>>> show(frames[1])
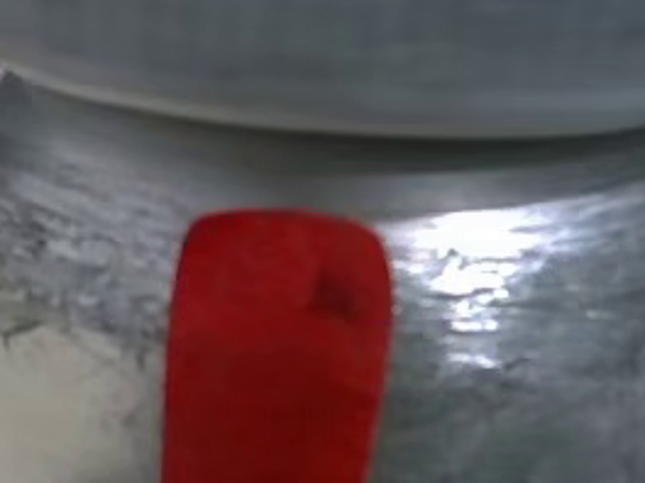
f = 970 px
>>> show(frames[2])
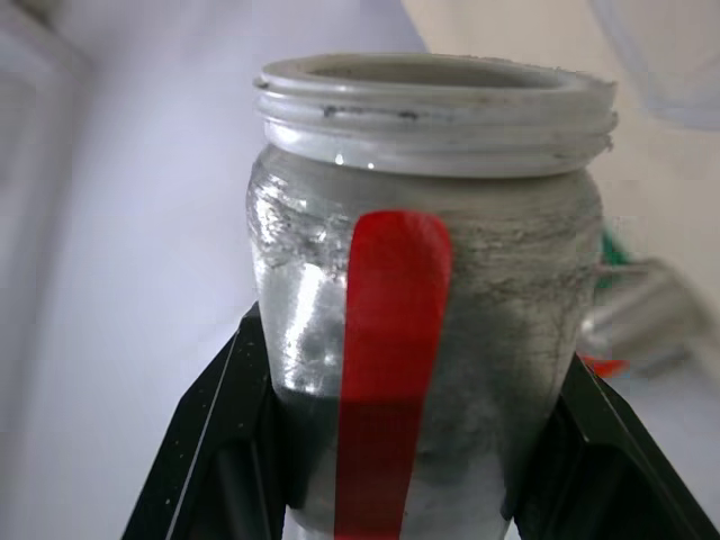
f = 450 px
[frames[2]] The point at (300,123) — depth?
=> 5.5 centimeters.
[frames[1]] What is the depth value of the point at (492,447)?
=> 5.4 centimeters.
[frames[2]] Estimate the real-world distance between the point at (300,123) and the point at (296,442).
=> 4.4 centimeters.
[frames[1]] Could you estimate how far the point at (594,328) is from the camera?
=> 5.7 centimeters.
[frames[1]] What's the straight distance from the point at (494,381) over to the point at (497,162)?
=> 1.2 centimeters.
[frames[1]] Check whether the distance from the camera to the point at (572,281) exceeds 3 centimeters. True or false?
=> True.
